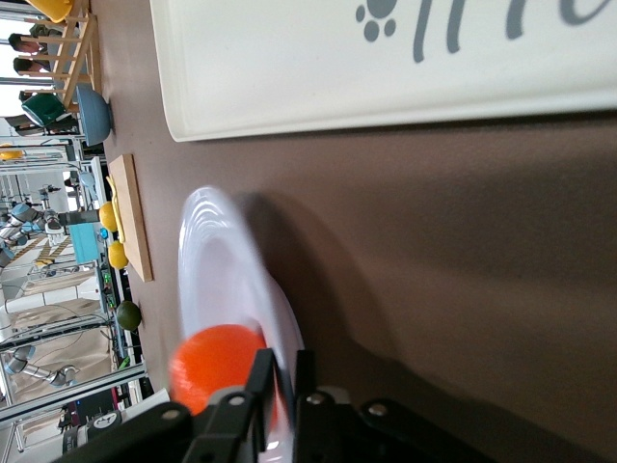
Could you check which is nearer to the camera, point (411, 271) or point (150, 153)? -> point (411, 271)
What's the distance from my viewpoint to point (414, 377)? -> 5.5 in
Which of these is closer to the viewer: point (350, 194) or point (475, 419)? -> point (475, 419)
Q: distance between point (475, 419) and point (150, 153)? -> 20.0 in
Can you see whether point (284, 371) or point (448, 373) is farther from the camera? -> point (284, 371)
